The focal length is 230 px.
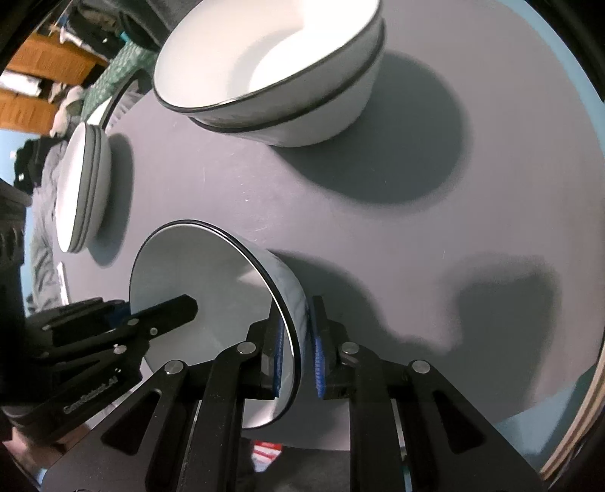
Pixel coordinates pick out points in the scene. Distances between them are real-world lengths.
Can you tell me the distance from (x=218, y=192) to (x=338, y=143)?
9.7 centimetres

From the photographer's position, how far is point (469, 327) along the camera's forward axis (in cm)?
11.2

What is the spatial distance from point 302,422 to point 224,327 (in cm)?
10.4

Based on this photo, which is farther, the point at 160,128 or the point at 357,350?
the point at 160,128

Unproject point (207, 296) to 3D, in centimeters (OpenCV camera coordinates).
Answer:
(-6.2, 3.7, 15.9)

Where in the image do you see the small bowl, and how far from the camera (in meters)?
(203, 287), 0.157 meters

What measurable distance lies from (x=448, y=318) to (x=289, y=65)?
0.207 meters

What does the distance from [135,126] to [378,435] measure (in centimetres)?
34.3

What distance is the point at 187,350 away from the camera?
14.8cm

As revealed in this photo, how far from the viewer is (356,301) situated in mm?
139

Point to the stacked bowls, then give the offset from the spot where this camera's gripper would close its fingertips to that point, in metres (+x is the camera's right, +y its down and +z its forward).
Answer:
[272, 75], offset (-0.016, -0.162, 0.011)

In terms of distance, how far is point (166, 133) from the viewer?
194 mm

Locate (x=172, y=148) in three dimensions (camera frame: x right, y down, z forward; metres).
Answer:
(-0.116, -0.093, 0.190)

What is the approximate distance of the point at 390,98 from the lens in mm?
124

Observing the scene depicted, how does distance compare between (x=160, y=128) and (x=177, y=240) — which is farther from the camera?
(x=160, y=128)

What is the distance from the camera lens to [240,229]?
0.543ft

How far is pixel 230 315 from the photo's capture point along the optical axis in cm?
16.3

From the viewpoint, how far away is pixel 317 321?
9.9 centimetres

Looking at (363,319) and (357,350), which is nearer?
(357,350)
